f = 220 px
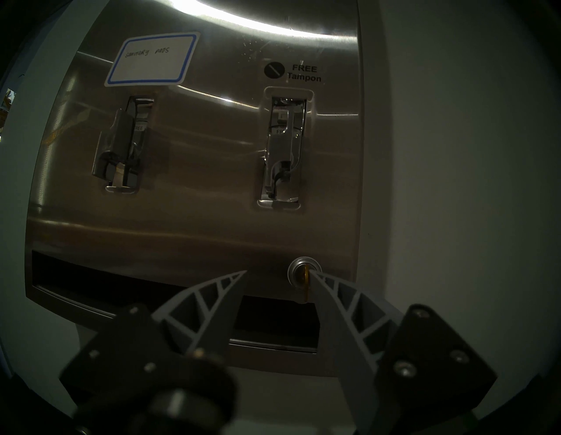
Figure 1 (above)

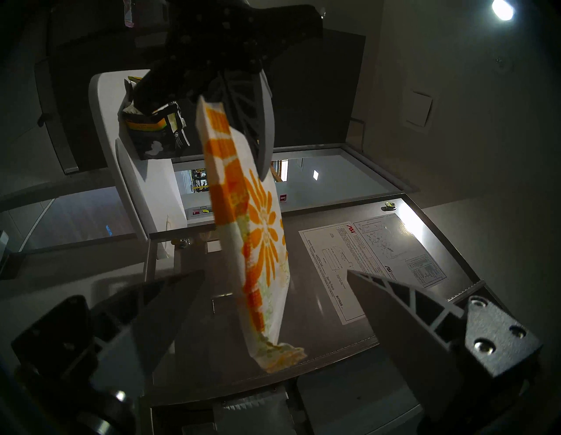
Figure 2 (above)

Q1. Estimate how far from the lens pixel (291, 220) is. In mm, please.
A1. Approximately 495 mm

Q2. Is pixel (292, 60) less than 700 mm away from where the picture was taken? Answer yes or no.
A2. No

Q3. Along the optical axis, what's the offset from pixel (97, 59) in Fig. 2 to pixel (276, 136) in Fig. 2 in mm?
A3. Approximately 727 mm

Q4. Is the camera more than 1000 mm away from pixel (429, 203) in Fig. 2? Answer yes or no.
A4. Yes

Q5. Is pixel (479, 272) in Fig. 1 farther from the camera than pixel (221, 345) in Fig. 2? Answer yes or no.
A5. No

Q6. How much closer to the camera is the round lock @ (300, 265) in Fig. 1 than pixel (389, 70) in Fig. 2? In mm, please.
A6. 1470 mm

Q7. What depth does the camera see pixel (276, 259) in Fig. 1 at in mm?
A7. Approximately 145 mm

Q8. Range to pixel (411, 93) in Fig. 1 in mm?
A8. Approximately 214 mm

